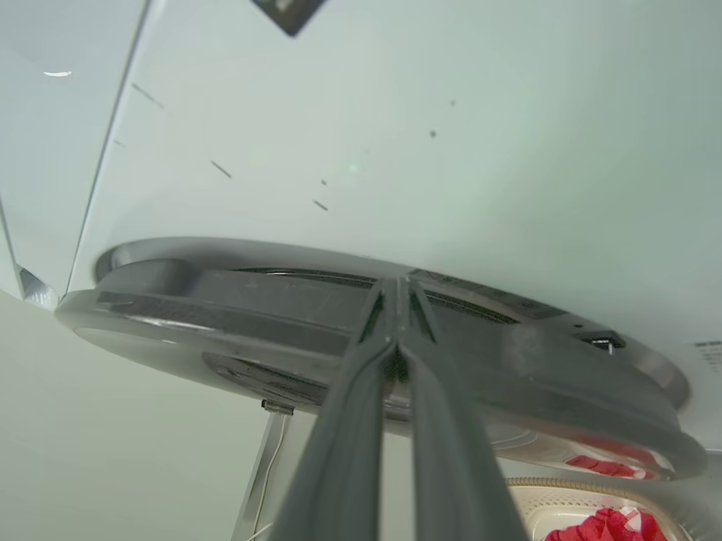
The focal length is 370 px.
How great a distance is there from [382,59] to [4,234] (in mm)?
264

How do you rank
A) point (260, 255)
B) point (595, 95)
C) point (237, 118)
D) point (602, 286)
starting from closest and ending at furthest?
point (595, 95) < point (237, 118) < point (602, 286) < point (260, 255)

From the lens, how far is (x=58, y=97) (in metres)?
0.117

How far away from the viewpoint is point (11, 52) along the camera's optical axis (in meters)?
0.107

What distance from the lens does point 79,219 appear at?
18.8 centimetres

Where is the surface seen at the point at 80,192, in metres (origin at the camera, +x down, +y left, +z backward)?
(-0.033, 0.119, -0.164)

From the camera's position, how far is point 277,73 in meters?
0.091

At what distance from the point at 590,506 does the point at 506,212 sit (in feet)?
2.007

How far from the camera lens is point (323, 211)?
133 mm

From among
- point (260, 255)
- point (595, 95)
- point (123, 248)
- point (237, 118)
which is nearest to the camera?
point (595, 95)

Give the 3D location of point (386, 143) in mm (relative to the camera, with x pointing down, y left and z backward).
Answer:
(-35, -7, -101)

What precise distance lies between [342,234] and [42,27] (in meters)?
0.100

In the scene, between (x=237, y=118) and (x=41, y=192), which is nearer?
(x=237, y=118)

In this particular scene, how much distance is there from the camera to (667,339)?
15.5cm

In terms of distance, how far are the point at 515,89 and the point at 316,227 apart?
3.34 inches

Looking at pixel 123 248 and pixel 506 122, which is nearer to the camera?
pixel 506 122

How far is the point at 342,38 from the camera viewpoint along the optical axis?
80 millimetres

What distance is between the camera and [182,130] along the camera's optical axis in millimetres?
116

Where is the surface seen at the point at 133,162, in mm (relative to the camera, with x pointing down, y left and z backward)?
(-38, 81, -137)

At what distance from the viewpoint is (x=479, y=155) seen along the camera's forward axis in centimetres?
9.7

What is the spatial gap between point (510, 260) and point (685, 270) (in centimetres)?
6.0

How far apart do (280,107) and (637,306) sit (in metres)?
0.151

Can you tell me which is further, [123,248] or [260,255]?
[123,248]
